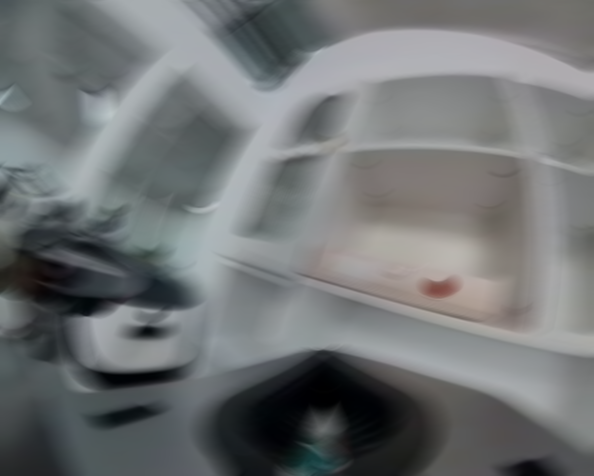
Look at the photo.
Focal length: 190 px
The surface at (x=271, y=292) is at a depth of 66.9 cm.
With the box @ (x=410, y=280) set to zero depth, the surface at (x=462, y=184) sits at 9.5 cm.
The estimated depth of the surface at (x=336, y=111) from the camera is 51.2 cm.
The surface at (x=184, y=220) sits 588.1 cm from the camera.
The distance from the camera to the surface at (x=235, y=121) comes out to 163.9 cm.
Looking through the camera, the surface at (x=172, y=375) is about 76.6 cm away.
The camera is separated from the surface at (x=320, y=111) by 56.0 cm.
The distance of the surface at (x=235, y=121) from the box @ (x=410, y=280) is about 194.1 cm.
